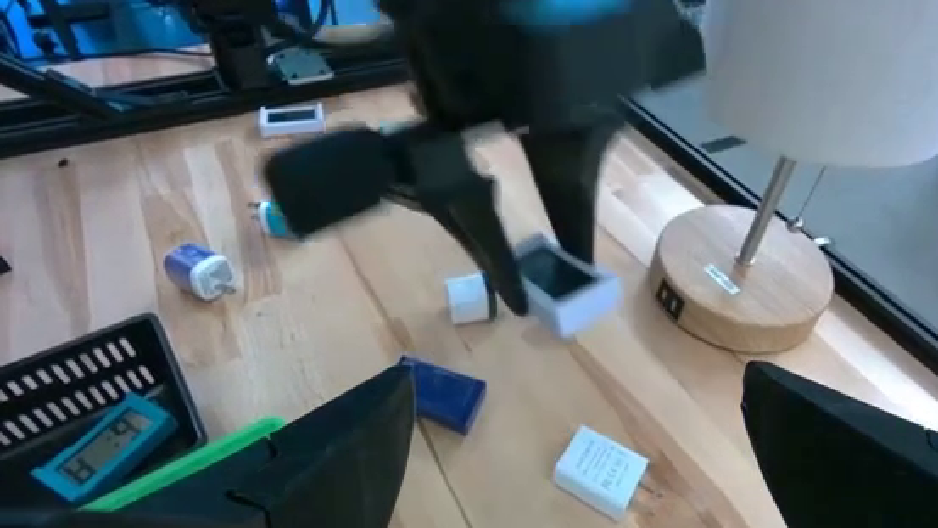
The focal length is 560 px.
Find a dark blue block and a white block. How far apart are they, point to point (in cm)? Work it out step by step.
Dark blue block: pixel (450, 394), depth: about 35.7 cm
White block: pixel (601, 467), depth: about 32.4 cm
Gap in the image plane: about 10.1 cm
Depth gap = 35.7 - 32.4 = 3.3 cm
Straight-line distance = sqrt(gap in the image plane^2 + depth gap^2) = sqrt(10.1^2 + 3.3^2) = 10.6 cm
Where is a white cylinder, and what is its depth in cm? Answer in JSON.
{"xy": [845, 82], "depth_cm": 26.3}
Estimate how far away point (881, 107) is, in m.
0.27
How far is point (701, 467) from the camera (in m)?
0.35
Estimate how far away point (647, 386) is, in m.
0.39
